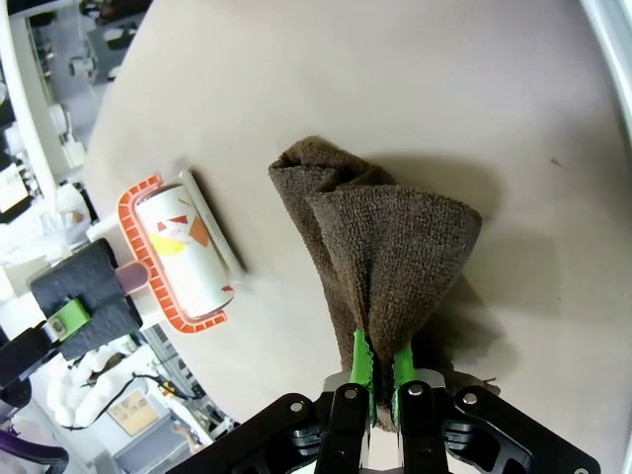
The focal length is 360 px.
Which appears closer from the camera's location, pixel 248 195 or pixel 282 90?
pixel 282 90

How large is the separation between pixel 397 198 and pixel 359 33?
0.08 meters

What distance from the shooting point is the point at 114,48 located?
1.47 metres

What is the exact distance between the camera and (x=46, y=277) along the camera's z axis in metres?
0.24

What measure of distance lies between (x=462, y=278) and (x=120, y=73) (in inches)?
14.02

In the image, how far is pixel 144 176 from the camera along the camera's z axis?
37.0 centimetres

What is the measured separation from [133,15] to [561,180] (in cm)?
208.5

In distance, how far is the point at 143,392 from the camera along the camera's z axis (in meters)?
2.51

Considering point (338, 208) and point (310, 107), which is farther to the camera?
point (310, 107)

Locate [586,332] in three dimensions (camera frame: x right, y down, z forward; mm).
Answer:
(129, 39, 130)

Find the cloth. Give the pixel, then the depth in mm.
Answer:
[375, 248], 128 mm

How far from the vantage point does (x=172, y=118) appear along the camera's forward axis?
273 millimetres

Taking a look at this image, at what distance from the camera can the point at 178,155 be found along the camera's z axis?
0.30 m

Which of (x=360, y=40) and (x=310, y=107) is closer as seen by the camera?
(x=360, y=40)

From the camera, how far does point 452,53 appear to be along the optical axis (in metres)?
0.12

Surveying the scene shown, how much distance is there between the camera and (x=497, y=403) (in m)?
0.09

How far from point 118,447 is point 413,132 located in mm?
6402

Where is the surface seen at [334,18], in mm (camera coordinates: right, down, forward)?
(11, -106, 142)
